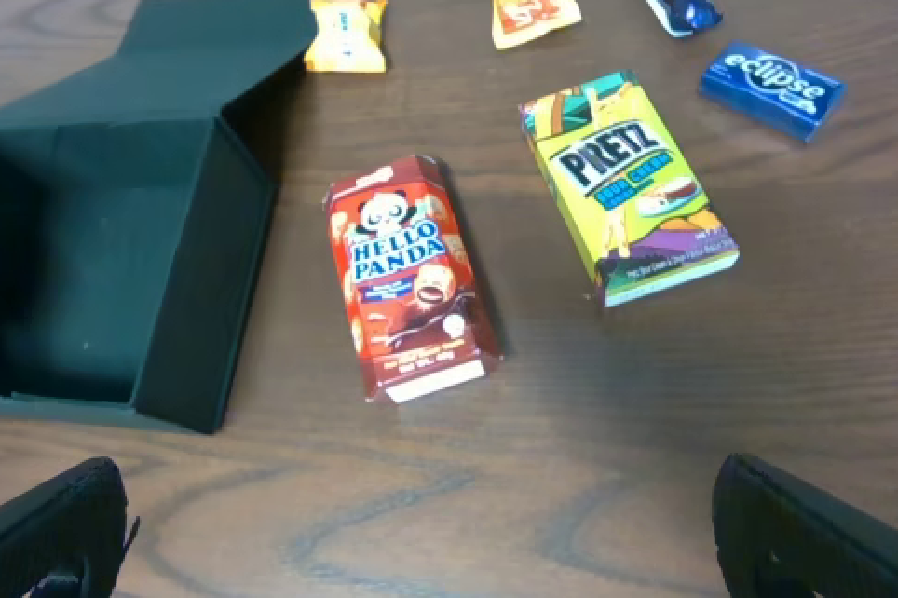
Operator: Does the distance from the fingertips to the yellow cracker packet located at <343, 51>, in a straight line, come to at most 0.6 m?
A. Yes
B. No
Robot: A. Yes
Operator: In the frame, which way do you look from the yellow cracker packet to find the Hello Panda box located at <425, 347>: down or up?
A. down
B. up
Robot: A. down
